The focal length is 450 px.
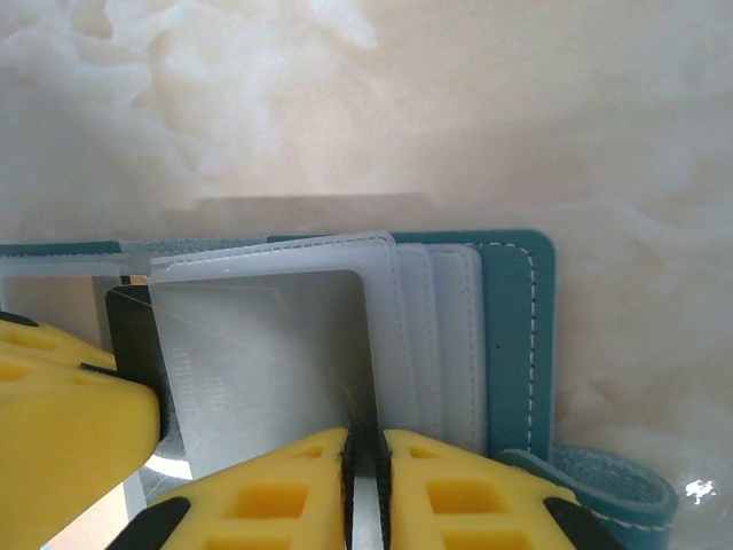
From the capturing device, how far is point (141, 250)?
0.111 m

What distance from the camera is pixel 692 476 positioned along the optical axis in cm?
7.9

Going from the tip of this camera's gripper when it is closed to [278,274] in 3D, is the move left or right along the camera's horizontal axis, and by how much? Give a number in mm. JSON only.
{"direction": "left", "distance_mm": 18}

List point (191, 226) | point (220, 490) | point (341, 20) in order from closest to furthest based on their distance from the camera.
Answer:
1. point (220, 490)
2. point (341, 20)
3. point (191, 226)

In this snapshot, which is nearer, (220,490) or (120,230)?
(220,490)

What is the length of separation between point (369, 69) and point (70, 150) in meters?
0.088

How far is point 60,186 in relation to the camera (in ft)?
0.410

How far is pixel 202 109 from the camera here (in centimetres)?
10.4

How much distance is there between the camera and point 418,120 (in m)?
0.086

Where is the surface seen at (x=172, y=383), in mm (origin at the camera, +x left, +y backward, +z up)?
(45, -105, -24)

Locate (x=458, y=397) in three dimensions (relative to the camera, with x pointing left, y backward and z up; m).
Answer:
(-0.017, -0.083, -0.022)

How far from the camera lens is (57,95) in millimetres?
120

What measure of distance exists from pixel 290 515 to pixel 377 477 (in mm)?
27

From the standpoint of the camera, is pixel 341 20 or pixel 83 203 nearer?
pixel 341 20

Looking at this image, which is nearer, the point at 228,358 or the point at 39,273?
the point at 228,358

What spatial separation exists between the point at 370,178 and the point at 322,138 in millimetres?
14

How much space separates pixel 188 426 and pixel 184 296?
0.031 m

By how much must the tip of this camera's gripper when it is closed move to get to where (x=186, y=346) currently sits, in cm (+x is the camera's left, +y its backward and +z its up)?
(4.2, -0.8, 2.0)

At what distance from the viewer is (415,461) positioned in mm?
74

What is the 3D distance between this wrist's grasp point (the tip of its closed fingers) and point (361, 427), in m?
0.006

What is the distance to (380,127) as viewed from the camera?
0.089 m

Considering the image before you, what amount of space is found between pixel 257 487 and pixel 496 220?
0.061 m

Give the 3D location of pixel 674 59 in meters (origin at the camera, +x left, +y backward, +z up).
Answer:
(-0.048, -0.070, 0.035)

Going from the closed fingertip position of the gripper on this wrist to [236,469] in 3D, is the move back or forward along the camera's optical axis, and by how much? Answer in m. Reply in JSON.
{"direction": "back", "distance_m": 0.021}

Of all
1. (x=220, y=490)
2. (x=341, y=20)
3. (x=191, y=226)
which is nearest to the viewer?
(x=220, y=490)

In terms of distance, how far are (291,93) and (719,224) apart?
0.270ft

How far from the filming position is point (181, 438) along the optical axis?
0.107 metres
